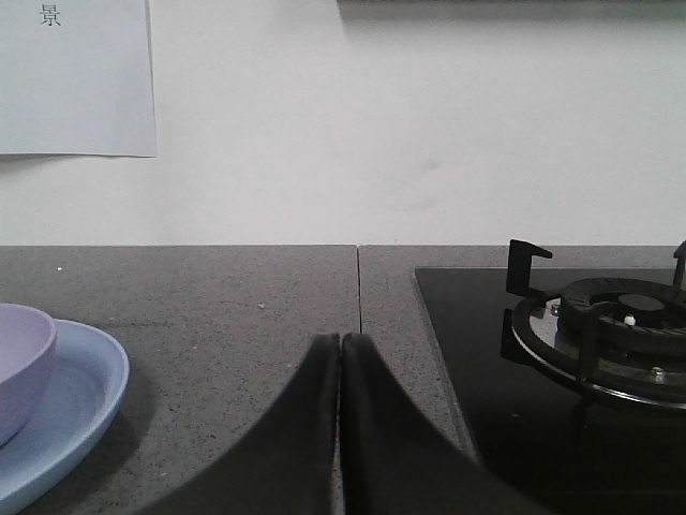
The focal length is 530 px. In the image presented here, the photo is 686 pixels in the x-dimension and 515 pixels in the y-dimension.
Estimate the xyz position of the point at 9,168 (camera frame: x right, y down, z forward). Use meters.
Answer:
(-0.404, -0.087, 0.642)

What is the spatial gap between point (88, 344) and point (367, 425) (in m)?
0.34

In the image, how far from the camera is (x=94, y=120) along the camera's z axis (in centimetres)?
62.5

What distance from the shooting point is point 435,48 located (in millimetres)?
616

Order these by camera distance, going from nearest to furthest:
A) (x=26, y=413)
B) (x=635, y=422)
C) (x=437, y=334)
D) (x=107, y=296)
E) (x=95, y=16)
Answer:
1. (x=26, y=413)
2. (x=635, y=422)
3. (x=437, y=334)
4. (x=107, y=296)
5. (x=95, y=16)

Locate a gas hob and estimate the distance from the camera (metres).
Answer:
(600, 343), 0.376 metres

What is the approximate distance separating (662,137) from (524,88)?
0.19m

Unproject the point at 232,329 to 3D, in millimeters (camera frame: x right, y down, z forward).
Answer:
(-90, 71, 423)

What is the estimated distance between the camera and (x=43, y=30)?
592 millimetres

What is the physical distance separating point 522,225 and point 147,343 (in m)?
0.48

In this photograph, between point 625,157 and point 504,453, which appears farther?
point 625,157

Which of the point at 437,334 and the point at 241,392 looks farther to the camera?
the point at 437,334

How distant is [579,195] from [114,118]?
57.7 cm

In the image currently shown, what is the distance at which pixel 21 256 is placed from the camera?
63.5 centimetres

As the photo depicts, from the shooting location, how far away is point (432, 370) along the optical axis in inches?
14.50

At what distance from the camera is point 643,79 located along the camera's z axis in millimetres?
634

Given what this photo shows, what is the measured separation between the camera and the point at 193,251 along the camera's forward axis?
632mm

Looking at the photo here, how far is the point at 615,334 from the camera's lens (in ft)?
1.22
